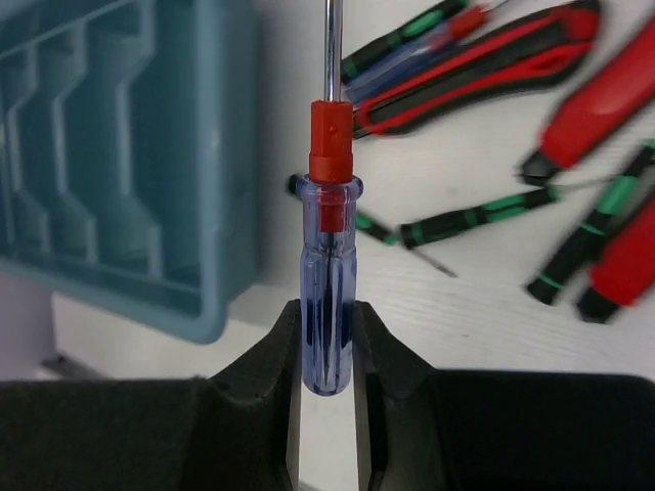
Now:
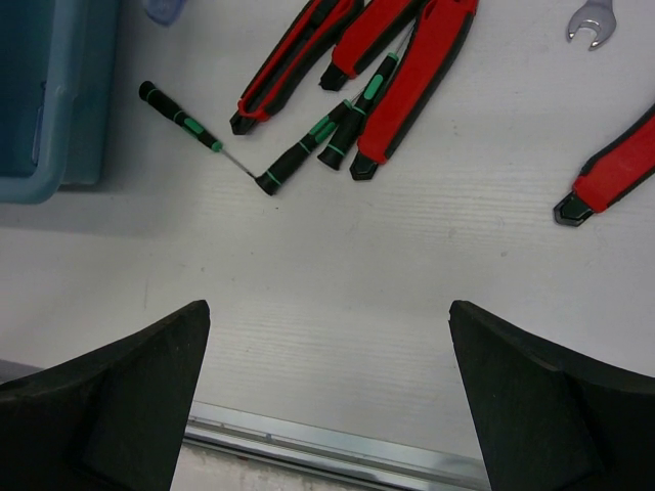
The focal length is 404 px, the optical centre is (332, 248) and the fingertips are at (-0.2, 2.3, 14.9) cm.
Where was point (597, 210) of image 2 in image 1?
out of view
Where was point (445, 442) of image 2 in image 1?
out of view
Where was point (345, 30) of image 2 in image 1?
[562, 105]
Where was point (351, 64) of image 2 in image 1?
[567, 154]
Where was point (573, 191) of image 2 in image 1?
out of view
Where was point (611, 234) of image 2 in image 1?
out of view
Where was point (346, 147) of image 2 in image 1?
[566, 275]
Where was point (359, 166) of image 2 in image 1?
[591, 307]
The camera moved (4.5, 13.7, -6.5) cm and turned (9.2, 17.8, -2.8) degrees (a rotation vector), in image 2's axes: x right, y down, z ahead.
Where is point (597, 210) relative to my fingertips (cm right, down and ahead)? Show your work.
Match in image 1: out of view, so can't triangulate
Estimated depth ≈ 26.0 cm
Right of the camera ≈ 17.3 cm
Down from the camera ≈ -2.5 cm
From the fingertips = (right, down, depth) − fingertips = (17.3, -2.5, 26.0) − (-0.2, 2.3, 14.9) = (17.5, -4.8, 11.1) cm
Is that point where the fingertips would close? no
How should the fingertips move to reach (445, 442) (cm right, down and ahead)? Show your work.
Match in image 1: out of view, so can't triangulate
Estimated depth ≈ 28.8 cm
Right of the camera ≈ 8.2 cm
Down from the camera ≈ 14.0 cm
From the fingertips = (right, down, depth) − fingertips = (8.2, 14.0, 28.8) − (-0.2, 2.3, 14.9) = (8.4, 11.7, 13.9) cm
Is that point where the fingertips would close? no
